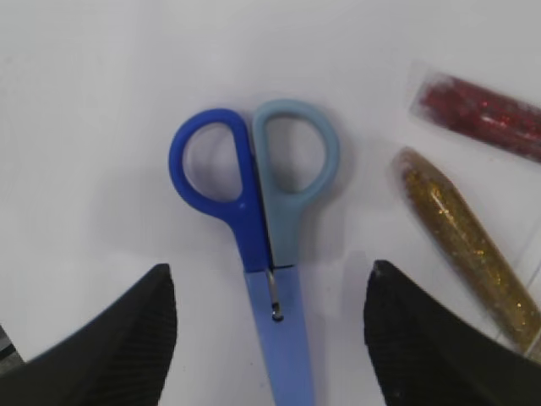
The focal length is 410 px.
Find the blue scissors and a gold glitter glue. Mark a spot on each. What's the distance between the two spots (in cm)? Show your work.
Blue scissors: pixel (258, 220), depth ≈ 13.5 cm
Gold glitter glue: pixel (465, 245), depth ≈ 12.8 cm
Gap across the image ≈ 6.4 cm
Depth gap = 13.5 − 12.8 = 0.7 cm
Distance = √(gap across the image² + depth gap²) = √(6.4² + 0.7²) = 6.4 cm
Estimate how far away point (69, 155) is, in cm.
14.1
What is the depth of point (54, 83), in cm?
13.4
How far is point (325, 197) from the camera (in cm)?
13.9
